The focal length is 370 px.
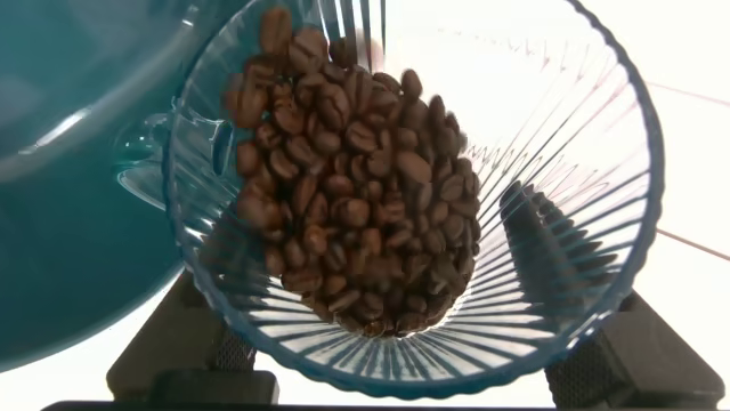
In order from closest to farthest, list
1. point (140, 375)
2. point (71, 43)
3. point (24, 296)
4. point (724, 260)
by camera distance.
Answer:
point (140, 375)
point (24, 296)
point (71, 43)
point (724, 260)

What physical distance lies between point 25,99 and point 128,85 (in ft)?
0.129

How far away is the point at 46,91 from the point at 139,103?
0.116ft

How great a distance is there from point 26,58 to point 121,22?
39 millimetres

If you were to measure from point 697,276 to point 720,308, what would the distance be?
0.027m

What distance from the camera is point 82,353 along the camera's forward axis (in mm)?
228

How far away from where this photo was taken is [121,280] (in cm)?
14.6

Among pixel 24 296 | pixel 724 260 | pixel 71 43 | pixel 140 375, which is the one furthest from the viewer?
pixel 724 260

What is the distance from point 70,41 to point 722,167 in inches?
19.11

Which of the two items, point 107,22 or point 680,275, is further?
point 680,275

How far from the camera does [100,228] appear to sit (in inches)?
6.06

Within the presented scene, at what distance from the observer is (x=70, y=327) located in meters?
0.130

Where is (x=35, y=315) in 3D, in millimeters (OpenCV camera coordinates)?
(-112, 36, 126)

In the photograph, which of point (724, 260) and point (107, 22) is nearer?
point (107, 22)

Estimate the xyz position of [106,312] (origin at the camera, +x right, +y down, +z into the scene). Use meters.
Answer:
(-0.096, 0.038, 0.138)

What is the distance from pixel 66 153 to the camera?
163mm

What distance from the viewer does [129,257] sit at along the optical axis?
0.497 ft

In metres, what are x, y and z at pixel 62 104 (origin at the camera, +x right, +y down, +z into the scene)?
(-0.129, -0.045, 0.158)

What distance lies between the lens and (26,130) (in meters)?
0.151

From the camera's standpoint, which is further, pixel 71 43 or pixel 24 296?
pixel 71 43

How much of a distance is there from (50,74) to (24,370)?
0.536 feet

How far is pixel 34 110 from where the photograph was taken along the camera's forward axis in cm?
15.1

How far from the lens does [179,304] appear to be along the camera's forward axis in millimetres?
80
